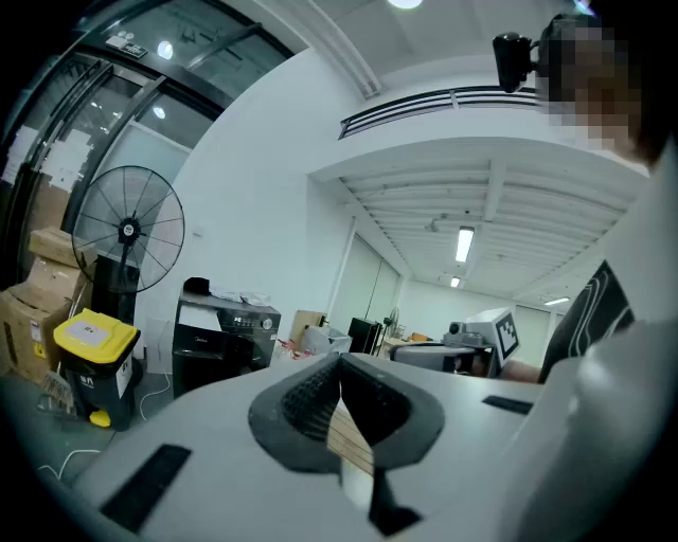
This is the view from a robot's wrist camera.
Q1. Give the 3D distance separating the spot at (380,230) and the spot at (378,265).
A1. 1.00 m

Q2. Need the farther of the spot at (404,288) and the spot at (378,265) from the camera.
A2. The spot at (404,288)

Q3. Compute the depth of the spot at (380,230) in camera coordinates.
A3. 3.47 m

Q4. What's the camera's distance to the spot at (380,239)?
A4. 3.62 m

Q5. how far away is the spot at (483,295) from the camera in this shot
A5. 4.19 m

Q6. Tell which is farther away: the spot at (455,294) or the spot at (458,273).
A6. The spot at (455,294)

